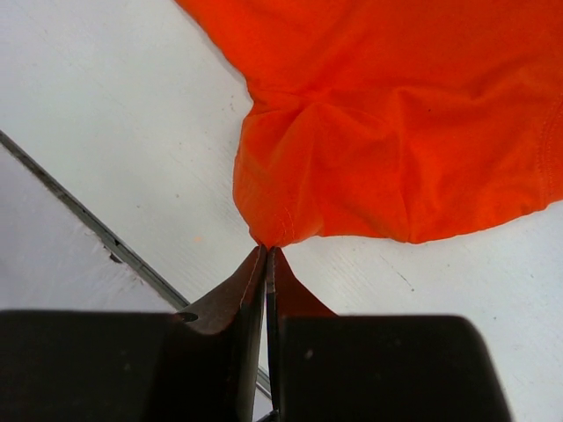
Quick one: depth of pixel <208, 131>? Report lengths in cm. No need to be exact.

27 cm.

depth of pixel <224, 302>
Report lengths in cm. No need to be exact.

9 cm.

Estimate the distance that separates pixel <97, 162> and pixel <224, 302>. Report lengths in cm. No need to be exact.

26 cm.

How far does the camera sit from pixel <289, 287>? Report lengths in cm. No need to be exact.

10 cm.

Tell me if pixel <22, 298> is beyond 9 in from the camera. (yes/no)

Yes.

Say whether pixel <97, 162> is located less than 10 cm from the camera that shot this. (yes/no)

No.

